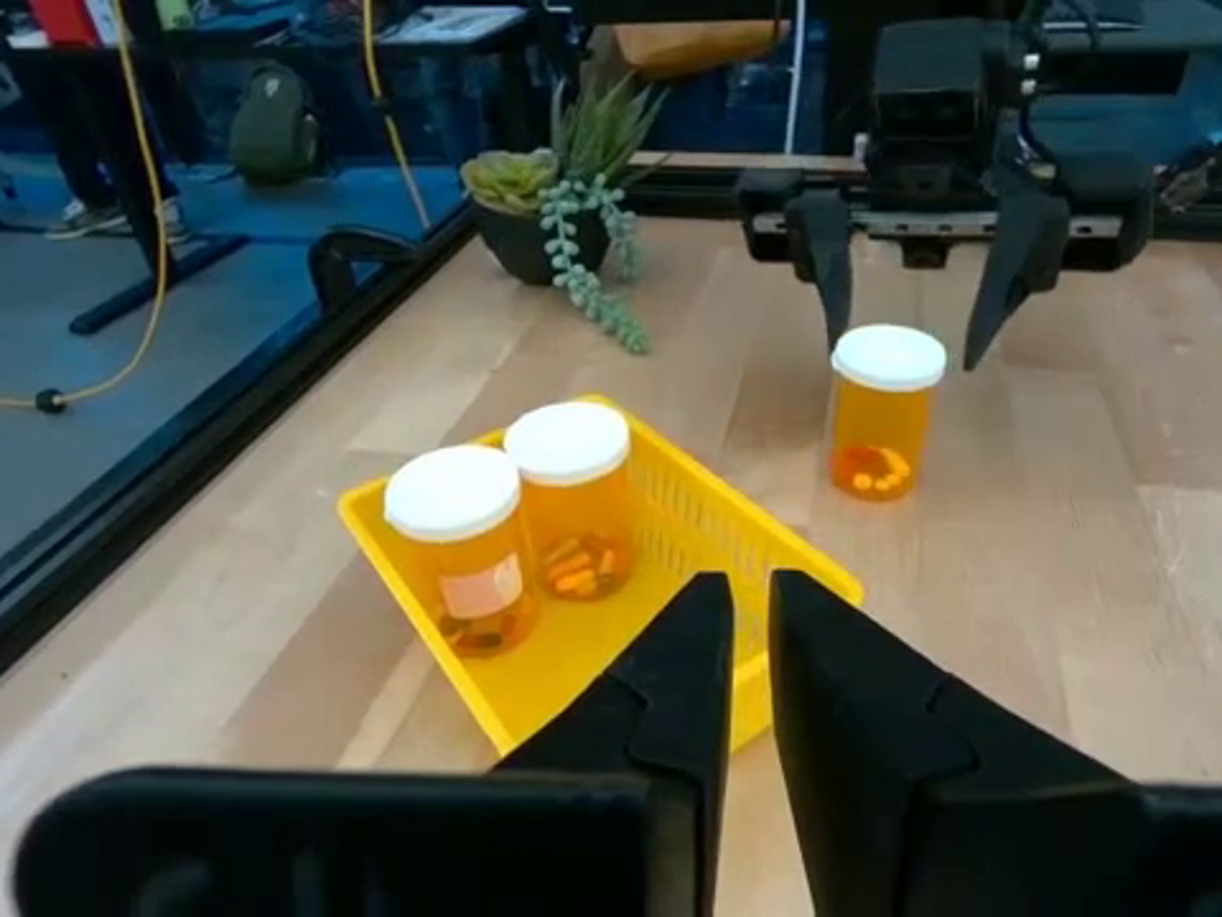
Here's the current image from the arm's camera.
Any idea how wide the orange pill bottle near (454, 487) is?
1.4 inches.
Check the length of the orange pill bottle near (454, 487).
2.9 inches.
